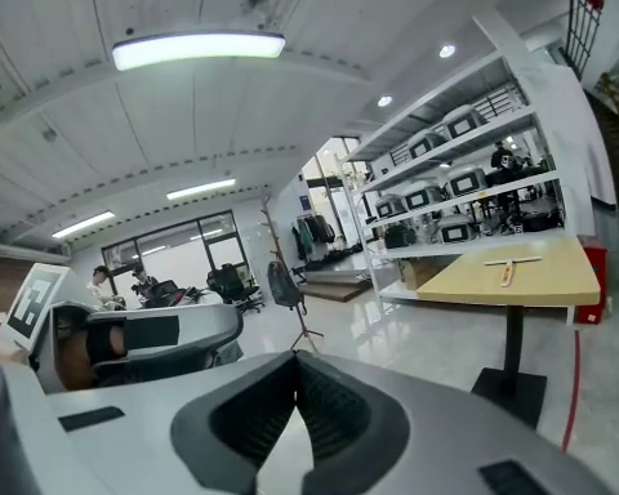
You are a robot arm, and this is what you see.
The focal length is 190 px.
| nearest pick (point column 383, row 279, point column 268, row 217) | point column 268, row 217 |
| point column 163, row 262 distance to camera | 3.82 m |
| point column 289, row 96 distance from viewpoint | 2.13 m |
| closer: point column 288, row 346 or point column 129, row 196 | point column 288, row 346 |
